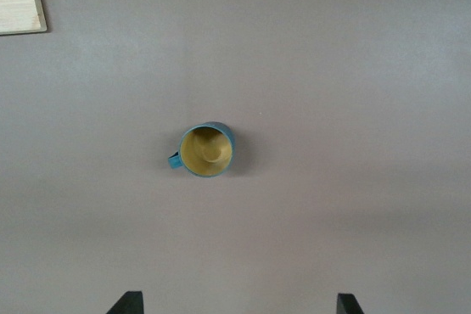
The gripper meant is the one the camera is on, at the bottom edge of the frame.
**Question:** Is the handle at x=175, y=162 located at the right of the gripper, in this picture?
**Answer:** no

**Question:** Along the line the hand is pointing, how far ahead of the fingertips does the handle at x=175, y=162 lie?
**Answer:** 36.2 cm

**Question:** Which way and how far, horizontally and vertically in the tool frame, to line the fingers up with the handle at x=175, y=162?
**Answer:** 12.7 cm to the left; 4.8 cm up

